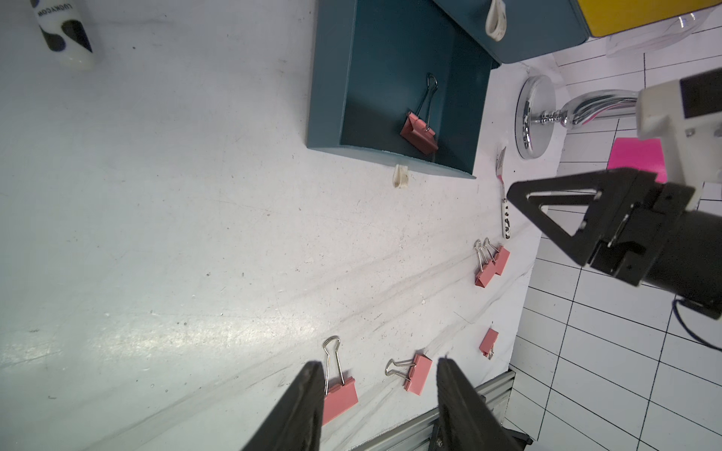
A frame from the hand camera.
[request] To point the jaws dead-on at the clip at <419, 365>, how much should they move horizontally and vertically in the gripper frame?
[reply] 7.2 cm to the right; 26.4 cm down
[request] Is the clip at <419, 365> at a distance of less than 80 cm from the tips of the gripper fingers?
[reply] yep
